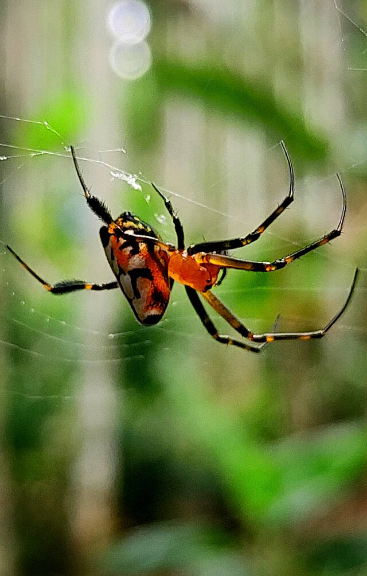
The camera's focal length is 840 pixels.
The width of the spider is 1.8cm.
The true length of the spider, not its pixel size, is 2.9cm.
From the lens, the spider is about 7.1cm away.
